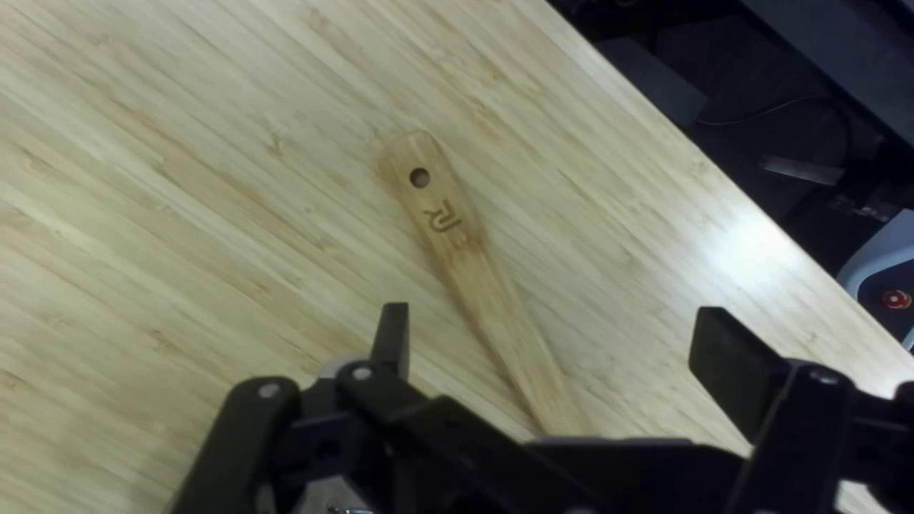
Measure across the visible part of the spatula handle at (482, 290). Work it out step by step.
Physical size ≈ 2.3 cm
Edge pixels: (460, 303), (508, 277)
Size in the image = sqrt((508 - 460)^2 + (303 - 277)^2) = 55 px
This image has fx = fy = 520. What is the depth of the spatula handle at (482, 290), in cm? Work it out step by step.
Depth = focal length * physical size / size in the image = 520 * 2.3 / 55 = 21.7 cm
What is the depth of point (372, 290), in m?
0.22
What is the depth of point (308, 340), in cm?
23.0
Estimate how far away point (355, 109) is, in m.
0.20
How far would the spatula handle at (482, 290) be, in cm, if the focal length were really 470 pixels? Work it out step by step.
Depth = focal length * physical size / size in the image = 470 * 2.3 / 55 = 19.7 cm
